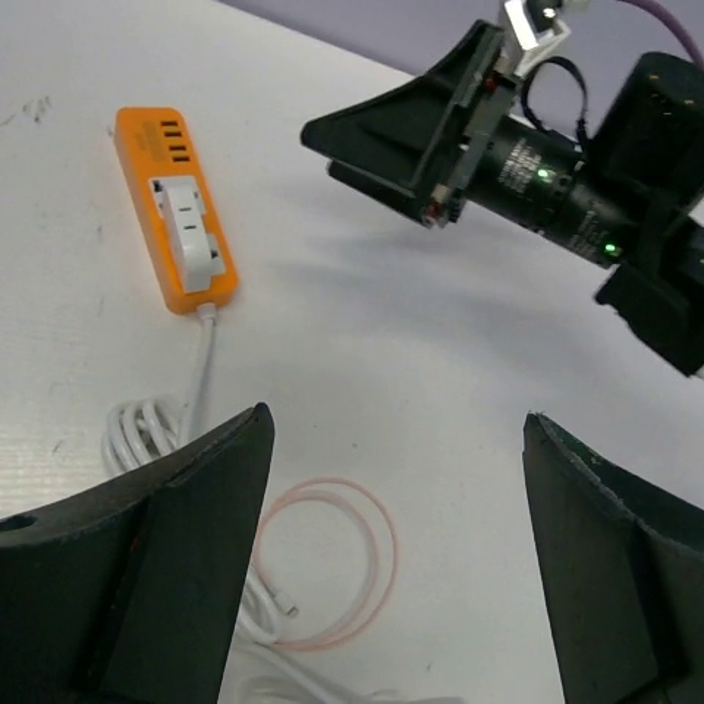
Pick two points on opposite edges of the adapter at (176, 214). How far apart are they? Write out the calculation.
Real span ≈ 16.1 cm
Endpoints: (141, 107), (206, 303)
Apparent span = √((206 − 141)² + (303 − 107)²) = 206 px
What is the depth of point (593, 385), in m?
0.62
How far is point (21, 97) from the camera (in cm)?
42.1
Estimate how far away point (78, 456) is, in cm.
36.9
